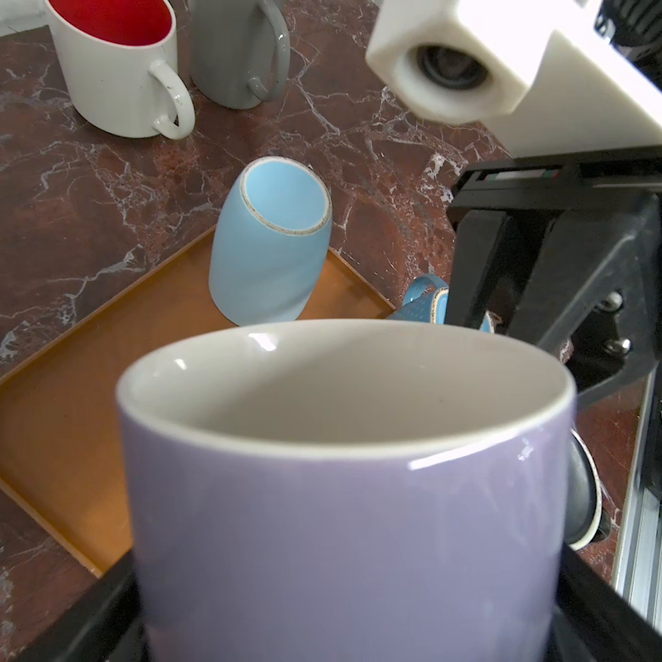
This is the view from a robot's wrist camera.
Question: Assuming identical actual sizes, which would cover more pixels: the grey mug seen at (238, 28) or the white-dotted blue ceramic mug seen at (275, 222)?
Answer: the white-dotted blue ceramic mug

Question: With the camera held level facing north, which way from centre lies the orange tray seen at (43, 431), east or west?
Answer: west

Question: If you swept your eyes down from the top edge of the picture, which of the white-dotted blue ceramic mug seen at (275, 222) or the grey mug seen at (238, 28) would you come to first?
Answer: the grey mug

Question: If depth keying removed only the more distant of the white-dotted blue ceramic mug seen at (275, 222) and the grey mug seen at (238, 28), would the grey mug seen at (238, 28) disappear from the picture?
Answer: yes

Question: Suppose someone pokes the orange tray seen at (43, 431) so it slides right in the picture; does it go away from the centre or toward the centre of the frame?
Answer: toward the centre

